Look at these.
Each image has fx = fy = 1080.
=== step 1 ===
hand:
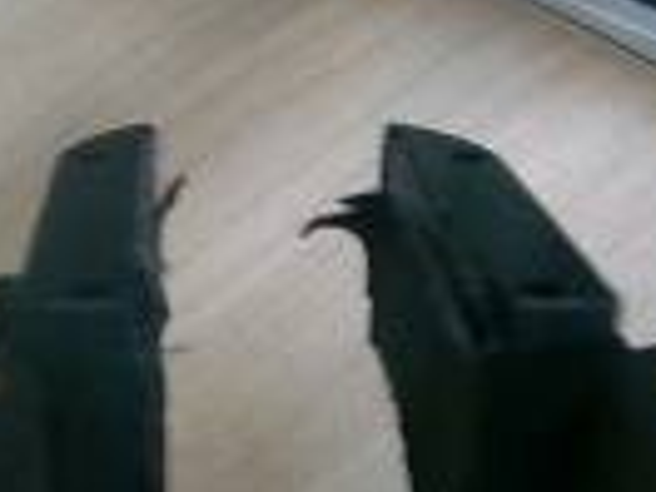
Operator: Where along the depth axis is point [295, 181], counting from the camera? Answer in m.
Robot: 0.173
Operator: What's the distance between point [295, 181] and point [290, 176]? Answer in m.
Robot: 0.001
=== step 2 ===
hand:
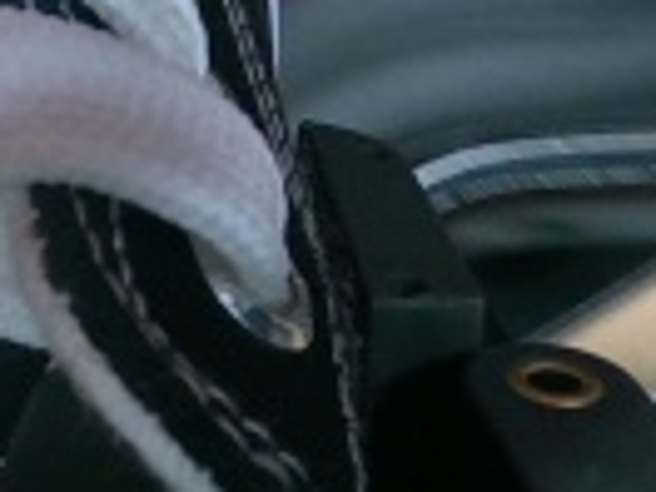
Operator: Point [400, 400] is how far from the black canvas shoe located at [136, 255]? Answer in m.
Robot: 0.024
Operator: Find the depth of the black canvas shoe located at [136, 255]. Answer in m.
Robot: 0.075
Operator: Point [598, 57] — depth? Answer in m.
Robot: 0.204
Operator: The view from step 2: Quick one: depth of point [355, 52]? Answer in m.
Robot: 0.202
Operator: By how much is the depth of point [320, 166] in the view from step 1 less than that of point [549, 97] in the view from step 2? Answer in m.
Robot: 0.027
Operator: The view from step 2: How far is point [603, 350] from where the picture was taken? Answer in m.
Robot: 0.287
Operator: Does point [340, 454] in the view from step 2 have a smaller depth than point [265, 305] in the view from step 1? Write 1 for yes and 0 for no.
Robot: 1
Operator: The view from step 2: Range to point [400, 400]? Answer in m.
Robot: 0.085
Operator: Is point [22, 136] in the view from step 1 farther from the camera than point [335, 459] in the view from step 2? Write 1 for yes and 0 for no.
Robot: 1
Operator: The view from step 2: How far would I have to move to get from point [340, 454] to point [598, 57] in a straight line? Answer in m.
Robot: 0.145
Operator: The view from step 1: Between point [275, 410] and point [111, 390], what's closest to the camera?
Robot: point [111, 390]
